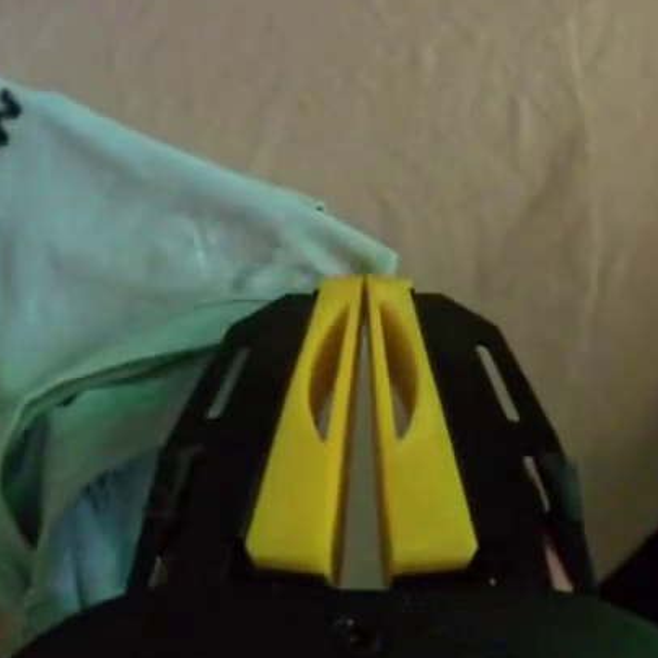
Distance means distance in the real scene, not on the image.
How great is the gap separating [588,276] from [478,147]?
0.230 ft

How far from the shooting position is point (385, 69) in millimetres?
176

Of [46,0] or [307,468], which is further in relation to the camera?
[46,0]

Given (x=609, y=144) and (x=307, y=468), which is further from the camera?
(x=609, y=144)

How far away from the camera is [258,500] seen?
6.9 cm

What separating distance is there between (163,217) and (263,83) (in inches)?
2.92

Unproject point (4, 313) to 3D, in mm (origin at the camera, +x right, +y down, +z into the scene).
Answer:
(-138, -4, 168)

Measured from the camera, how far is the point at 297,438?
78mm

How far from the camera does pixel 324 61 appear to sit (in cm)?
17.8

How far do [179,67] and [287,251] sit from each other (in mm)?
107

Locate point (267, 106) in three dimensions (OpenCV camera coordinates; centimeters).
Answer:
(-2.7, -9.4, 18.0)

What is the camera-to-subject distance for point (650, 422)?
0.17m

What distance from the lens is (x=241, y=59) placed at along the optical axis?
182mm

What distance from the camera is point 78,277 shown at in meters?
0.17

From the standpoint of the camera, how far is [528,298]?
170mm

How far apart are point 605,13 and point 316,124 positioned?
0.512 feet

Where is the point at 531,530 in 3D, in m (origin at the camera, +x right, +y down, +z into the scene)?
(0.030, 0.031, 0.062)

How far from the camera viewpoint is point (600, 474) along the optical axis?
0.17 m

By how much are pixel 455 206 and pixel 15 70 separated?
244mm

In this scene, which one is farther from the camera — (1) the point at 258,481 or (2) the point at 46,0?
(2) the point at 46,0

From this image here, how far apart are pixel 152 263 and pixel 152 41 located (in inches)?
4.54
